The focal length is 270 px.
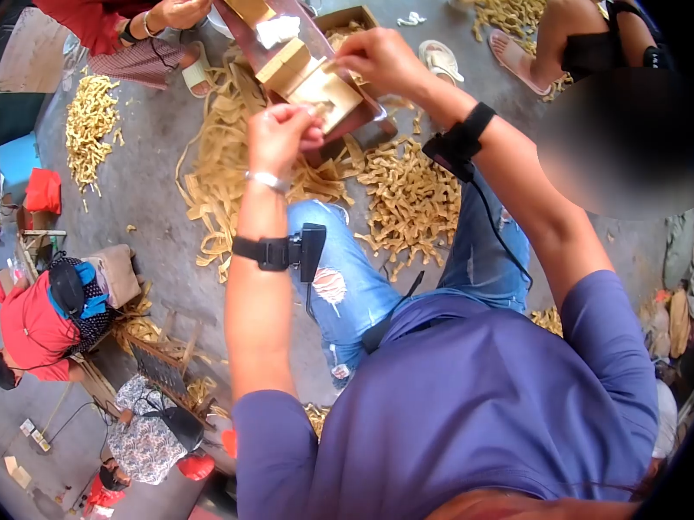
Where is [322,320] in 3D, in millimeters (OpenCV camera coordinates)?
(-38, 98, 422)

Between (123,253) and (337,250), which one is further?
(123,253)

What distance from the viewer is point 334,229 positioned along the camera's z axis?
0.363 meters

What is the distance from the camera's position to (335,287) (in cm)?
37.1

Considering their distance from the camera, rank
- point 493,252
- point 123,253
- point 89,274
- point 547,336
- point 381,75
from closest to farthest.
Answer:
point 547,336
point 381,75
point 493,252
point 89,274
point 123,253

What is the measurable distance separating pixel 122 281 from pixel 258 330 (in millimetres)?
1082

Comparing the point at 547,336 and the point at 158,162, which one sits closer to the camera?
the point at 547,336

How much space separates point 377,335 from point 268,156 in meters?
0.300

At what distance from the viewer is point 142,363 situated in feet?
2.893

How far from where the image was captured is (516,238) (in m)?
0.348

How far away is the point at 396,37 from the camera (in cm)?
20.9

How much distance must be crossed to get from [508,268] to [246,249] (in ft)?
1.224

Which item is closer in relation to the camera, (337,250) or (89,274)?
(337,250)

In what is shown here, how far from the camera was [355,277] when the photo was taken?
1.279 feet

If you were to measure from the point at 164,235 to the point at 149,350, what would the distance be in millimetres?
495

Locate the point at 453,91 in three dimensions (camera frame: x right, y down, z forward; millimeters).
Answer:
(114, -171, 219)

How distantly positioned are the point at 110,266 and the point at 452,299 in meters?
1.259

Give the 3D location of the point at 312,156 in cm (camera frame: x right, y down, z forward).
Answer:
(-8.8, -27.6, 66.8)

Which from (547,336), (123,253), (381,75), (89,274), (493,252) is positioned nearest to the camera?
(547,336)

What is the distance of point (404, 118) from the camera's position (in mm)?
677

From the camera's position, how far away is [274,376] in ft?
0.920

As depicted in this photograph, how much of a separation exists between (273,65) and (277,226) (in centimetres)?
20.5

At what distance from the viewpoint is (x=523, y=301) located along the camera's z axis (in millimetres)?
409
